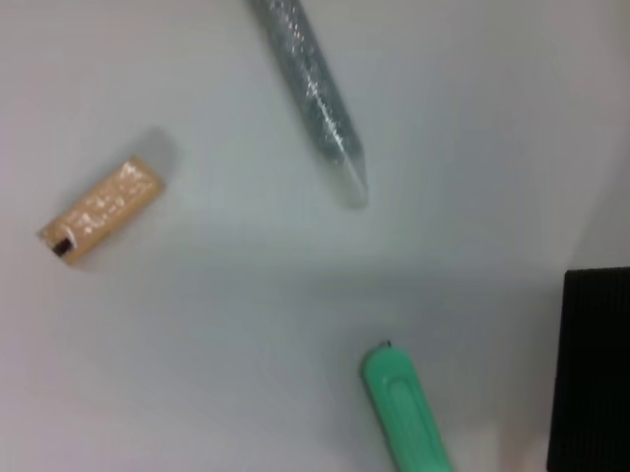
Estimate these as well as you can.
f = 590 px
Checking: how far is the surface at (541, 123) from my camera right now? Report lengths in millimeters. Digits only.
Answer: 217
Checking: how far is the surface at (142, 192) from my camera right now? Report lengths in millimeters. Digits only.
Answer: 156
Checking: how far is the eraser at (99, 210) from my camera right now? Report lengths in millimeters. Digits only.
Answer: 152
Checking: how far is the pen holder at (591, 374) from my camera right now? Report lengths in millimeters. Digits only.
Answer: 193
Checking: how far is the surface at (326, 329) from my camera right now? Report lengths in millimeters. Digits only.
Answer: 187
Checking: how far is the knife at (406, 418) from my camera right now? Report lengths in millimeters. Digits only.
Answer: 181
